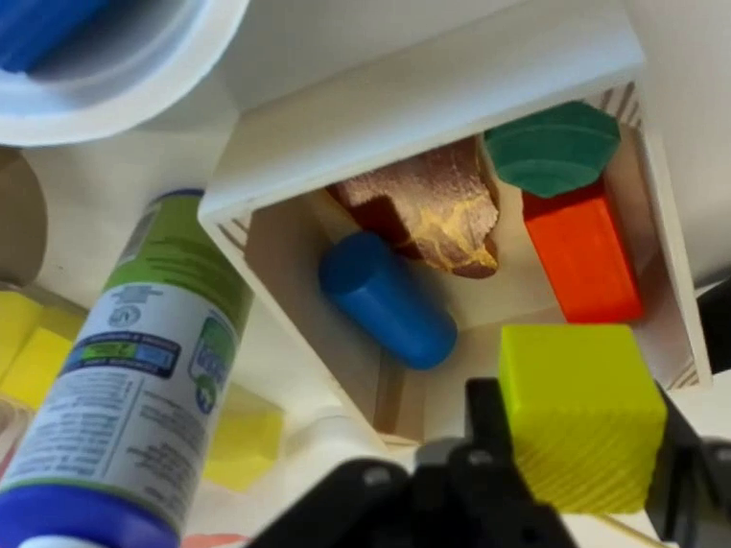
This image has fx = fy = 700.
Pushing the blue cylinder to the yellow block seen at (578, 398) moves it, in depth from the camera, closer
Sliding the yellow block seen at (578, 398) over to the red block seen at (585, 252) would move it in the image in this vertical direction: up.
Given the location of the yellow block seen at (578, 398), the move that brings the box seen at (427, 92) there in camera terms is 31 millimetres to the right, 79 millimetres down and 45 millimetres back.
If the yellow block seen at (578, 398) were picked up and set down at the blue cylinder, it would have traveled across the image to the left.
the yellow block seen at (578, 398) is the destination; in depth from the camera, the red block seen at (585, 252) goes closer
For the red block seen at (585, 252) to get to the box seen at (427, 92), it must be dragged across the image to the left.
Considering only the image's vertical axis, the way the blue cylinder lies from the box seen at (427, 92) is down.
